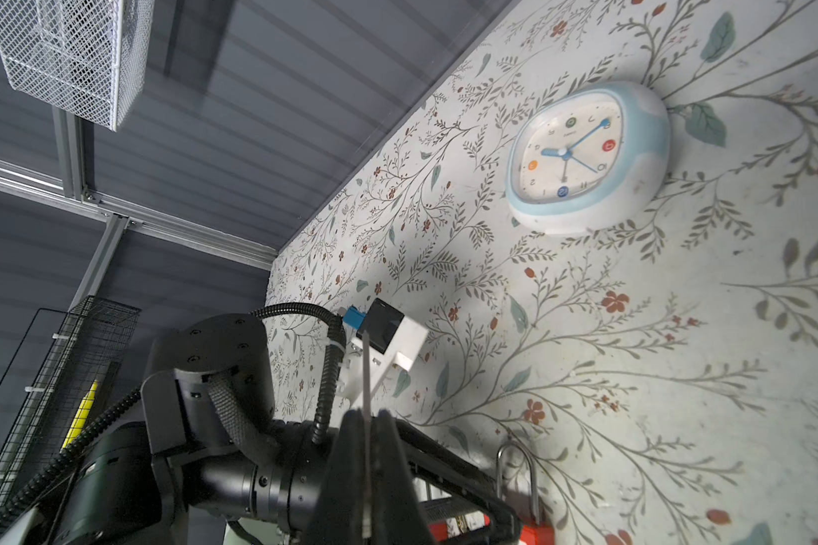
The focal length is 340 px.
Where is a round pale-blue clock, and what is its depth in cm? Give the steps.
Location: (591, 146)
Opposite edges: (572, 94), (604, 227)
Apparent size = sqrt((604 - 572)**2 + (227 - 94)**2) = 137 px
Actual size ~ 9.5 cm
Depth = focal length * actual size / apparent size = 340 * 9.5 / 137 = 23.6 cm
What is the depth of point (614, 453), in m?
0.20
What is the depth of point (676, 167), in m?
0.21
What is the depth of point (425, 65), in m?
0.50
